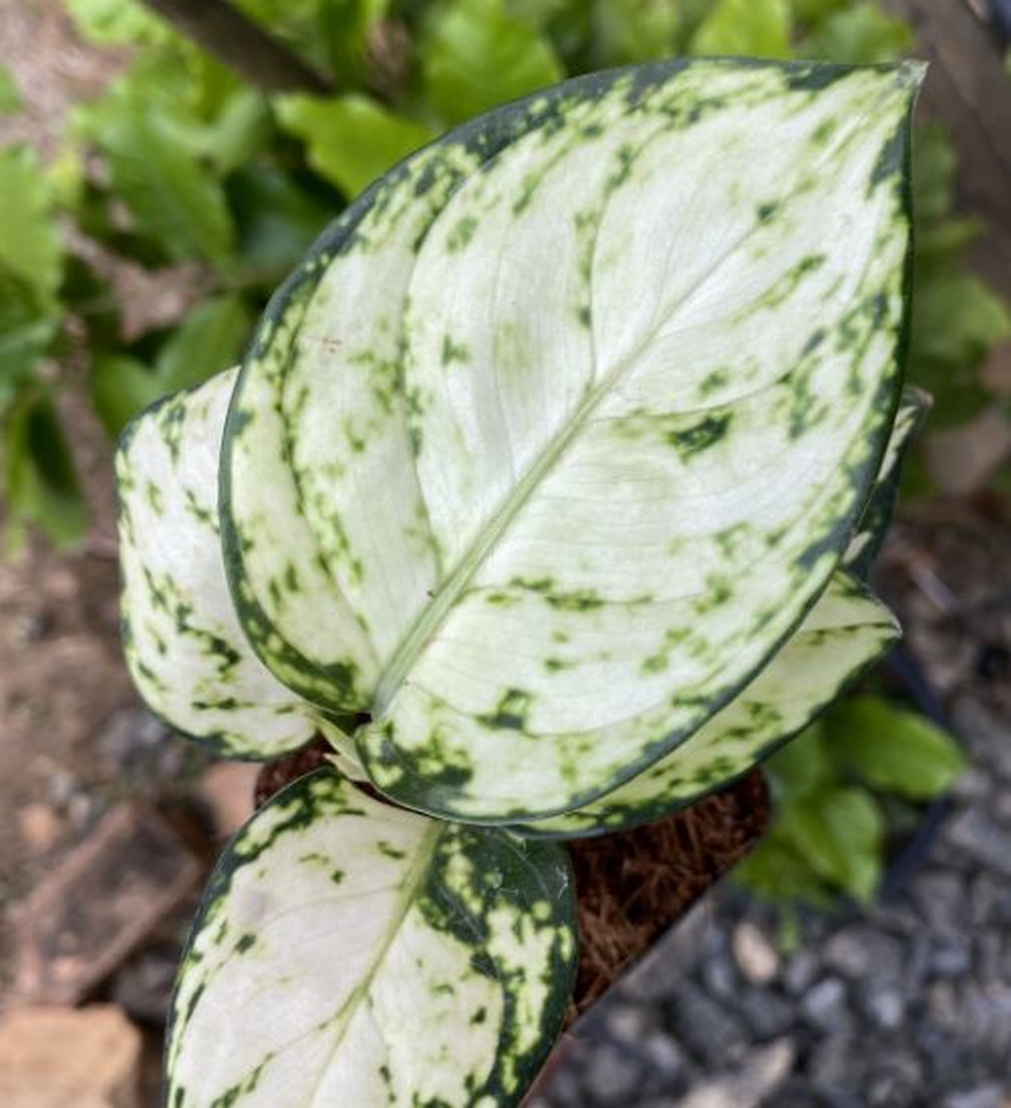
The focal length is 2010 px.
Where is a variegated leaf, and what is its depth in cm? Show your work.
Location: (572, 424)
Edges: (361, 756), (838, 67)
Size in pixels = √((838 − 361)² + (756 − 67)²) = 838 px
True size ≈ 13.5 cm
Distance from the camera = focal length × true size / size in pixels = 2010 × 13.5 / 838 = 32.4 cm
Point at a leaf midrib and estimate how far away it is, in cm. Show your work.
Location: (542, 464)
Edges: (373, 718), (856, 125)
Size in pixels = √((856 − 373)² + (718 − 125)²) = 765 px
True size ≈ 13.0 cm
Distance from the camera = focal length × true size / size in pixels = 2010 × 13.0 / 765 = 34.2 cm
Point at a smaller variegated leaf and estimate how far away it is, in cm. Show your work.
Location: (194, 585)
Edges: (154, 407), (230, 754)
Size in pixels = √((230 − 154)² + (754 − 407)²) = 355 px
True size ≈ 6.6 cm
Distance from the camera = focal length × true size / size in pixels = 2010 × 6.6 / 355 = 37.4 cm
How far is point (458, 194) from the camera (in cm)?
33.1
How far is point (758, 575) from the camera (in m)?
0.31
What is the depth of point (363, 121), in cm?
51.1
